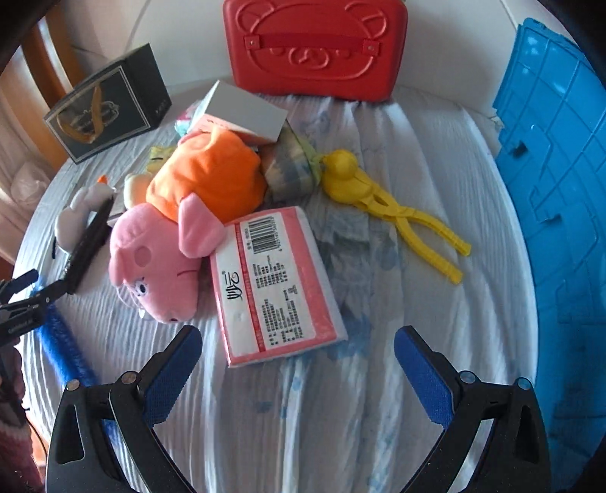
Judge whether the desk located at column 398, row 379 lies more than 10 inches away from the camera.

No

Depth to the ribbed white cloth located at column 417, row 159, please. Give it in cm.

27.4 centimetres

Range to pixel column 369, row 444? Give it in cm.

15.0 centimetres

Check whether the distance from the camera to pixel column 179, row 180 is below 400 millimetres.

Yes

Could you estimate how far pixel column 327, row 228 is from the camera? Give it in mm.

238 millimetres

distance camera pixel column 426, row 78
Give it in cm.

36.2 centimetres

